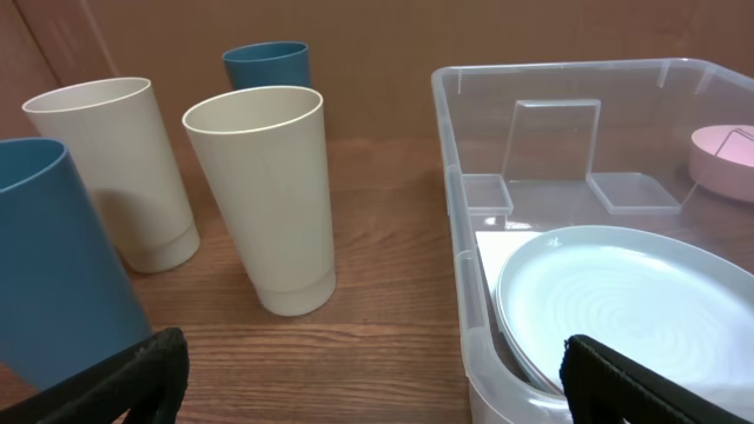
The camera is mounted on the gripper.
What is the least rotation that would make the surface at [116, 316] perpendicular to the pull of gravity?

about 86 deg

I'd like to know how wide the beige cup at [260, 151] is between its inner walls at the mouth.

about 82 mm

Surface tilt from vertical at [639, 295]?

about 85 deg

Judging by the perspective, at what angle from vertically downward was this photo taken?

about 56 deg

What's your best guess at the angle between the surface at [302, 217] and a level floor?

about 85 deg

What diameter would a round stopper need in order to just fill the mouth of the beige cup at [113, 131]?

about 75 mm

